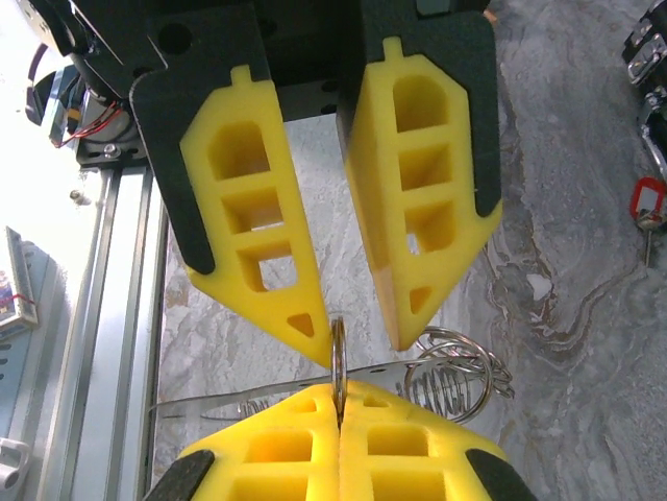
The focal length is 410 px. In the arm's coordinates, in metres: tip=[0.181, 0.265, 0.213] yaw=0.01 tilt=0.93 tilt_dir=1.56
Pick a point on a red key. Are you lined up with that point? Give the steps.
Red key: at (646, 201)
Where the gripper would land if lowered vertically: (332, 447)
Offset right in the picture ≈ 0.271 m
Offset up in the picture ≈ 0.182 m
Picture right, in the arm's axes = (cos(yaw), sin(yaw)) = (cos(0.01), sin(0.01)) = (1.000, 0.010)
Picture up, in the arm's axes = (-sin(yaw), cos(yaw)) = (-0.010, 1.000)
Move = offset right × picture right + offset up × picture up = 0.271 × (1.000, 0.010) + 0.182 × (-0.010, 1.000) = (0.269, 0.185) m
New position = tip + move = (0.181, 0.265) + (0.269, 0.185) = (0.450, 0.450) m
Length of the move = √(0.269² + 0.185²) = 0.326 m
Lined up (within 0.02 m)? 0.326 ≥ 0.02, so no
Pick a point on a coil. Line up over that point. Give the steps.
Coil: at (450, 379)
Where the gripper would land if lowered vertically: (332, 447)
Offset right in the picture ≈ 0.083 m
Offset up in the picture ≈ 0.041 m
Picture right, in the arm's axes = (cos(yaw), sin(yaw)) = (cos(0.01), sin(0.01)) = (1.000, 0.010)
Picture up, in the arm's axes = (-sin(yaw), cos(yaw)) = (-0.010, 1.000)
Move = offset right × picture right + offset up × picture up = 0.083 × (1.000, 0.010) + 0.041 × (-0.010, 1.000) = (0.083, 0.042) m
New position = tip + move = (0.181, 0.265) + (0.083, 0.042) = (0.264, 0.307) m
Length of the move = √(0.083² + 0.042²) = 0.093 m
Already lined up (within 0.02 m)? 0.093 ≥ 0.02, so no
